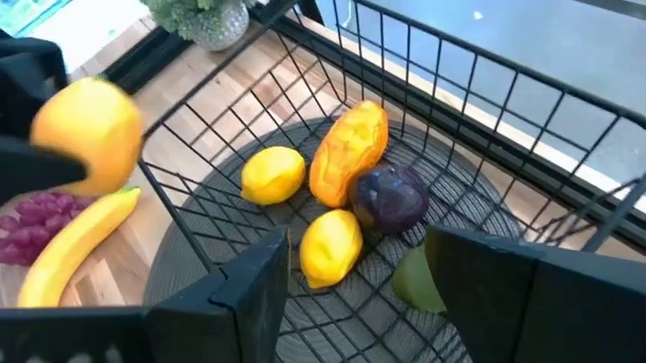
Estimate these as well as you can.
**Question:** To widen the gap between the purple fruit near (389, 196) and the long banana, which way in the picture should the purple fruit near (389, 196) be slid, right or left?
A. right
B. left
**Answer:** A

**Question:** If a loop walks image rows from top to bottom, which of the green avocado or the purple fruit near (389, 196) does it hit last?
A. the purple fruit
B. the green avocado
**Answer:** B

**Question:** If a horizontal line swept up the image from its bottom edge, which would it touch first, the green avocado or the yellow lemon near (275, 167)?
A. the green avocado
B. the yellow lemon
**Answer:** A

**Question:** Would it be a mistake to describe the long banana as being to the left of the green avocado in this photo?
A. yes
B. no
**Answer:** B

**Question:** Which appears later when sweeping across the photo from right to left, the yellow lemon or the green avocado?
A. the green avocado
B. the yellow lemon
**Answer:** B

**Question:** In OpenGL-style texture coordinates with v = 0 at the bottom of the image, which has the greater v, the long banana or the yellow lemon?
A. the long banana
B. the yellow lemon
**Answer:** B

